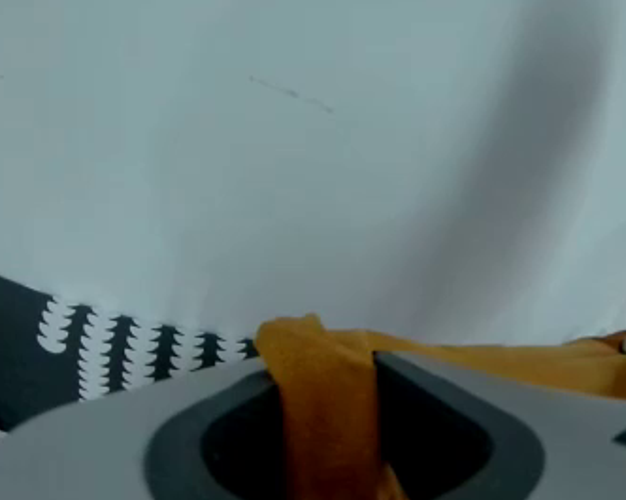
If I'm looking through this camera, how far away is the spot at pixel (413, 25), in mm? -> 245 mm.
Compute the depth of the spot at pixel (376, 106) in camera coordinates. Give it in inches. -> 11.5 in.
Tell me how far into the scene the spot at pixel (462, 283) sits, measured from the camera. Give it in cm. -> 50.5 cm.
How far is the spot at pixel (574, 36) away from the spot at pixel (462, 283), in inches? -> 18.8 in.
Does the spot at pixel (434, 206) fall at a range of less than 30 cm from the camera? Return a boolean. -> False
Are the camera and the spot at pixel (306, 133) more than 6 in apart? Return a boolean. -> True
